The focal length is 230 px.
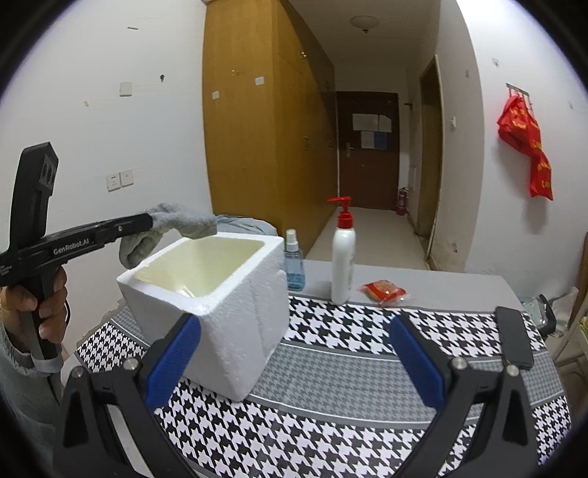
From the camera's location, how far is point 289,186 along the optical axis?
1638 mm

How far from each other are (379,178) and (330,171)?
3.324 feet

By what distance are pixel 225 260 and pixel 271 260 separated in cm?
10.7

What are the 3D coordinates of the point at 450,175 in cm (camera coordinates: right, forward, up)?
(124.2, 140.9, 59.8)

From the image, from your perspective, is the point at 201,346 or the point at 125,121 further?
the point at 125,121

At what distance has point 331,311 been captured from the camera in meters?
0.405

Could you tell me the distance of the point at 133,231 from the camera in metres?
0.176

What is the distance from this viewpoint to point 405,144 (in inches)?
121.42

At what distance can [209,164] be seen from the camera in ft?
5.043

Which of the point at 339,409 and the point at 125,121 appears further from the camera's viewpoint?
the point at 125,121

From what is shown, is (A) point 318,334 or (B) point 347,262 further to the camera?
(B) point 347,262

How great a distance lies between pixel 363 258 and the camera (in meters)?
2.165

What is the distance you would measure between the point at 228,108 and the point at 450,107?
170.1 cm

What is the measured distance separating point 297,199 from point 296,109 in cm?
76.4

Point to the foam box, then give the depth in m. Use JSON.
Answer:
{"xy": [235, 294], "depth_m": 0.209}

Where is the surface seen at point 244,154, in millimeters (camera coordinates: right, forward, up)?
(-345, 1420, 655)

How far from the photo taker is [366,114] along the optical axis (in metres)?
3.088

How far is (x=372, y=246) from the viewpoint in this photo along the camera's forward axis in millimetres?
2419
